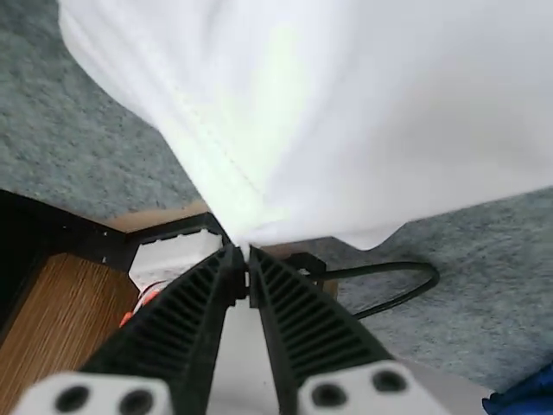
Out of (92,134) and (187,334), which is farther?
(92,134)

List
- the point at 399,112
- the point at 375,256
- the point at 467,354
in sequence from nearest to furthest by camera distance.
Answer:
the point at 399,112, the point at 375,256, the point at 467,354

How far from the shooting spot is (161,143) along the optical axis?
0.465 feet

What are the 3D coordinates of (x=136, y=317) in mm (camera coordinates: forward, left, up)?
(96, 33, -28)

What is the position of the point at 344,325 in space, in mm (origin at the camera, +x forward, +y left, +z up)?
(93, -17, -29)

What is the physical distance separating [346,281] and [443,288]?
48 mm

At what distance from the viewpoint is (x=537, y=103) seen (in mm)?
105

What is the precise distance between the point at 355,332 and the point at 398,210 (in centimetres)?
5.8

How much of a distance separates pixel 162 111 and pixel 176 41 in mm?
23

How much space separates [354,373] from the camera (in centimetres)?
7.7

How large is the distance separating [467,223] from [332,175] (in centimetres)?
6.1

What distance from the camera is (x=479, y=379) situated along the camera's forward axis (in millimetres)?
310

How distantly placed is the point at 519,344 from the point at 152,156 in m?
0.244

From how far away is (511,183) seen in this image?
0.122 m

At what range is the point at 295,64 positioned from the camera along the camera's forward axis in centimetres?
10.5

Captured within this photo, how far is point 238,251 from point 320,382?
0.217 ft

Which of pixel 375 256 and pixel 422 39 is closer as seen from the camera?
pixel 422 39

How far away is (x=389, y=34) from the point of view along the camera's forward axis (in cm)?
9.7

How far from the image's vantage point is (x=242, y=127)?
0.408 ft

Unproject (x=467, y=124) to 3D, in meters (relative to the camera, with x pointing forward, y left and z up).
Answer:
(0.114, -0.057, 0.023)

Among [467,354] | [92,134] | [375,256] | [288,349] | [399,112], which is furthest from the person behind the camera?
[467,354]

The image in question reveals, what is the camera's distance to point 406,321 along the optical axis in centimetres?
23.8

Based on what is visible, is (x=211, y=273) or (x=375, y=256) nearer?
(x=211, y=273)
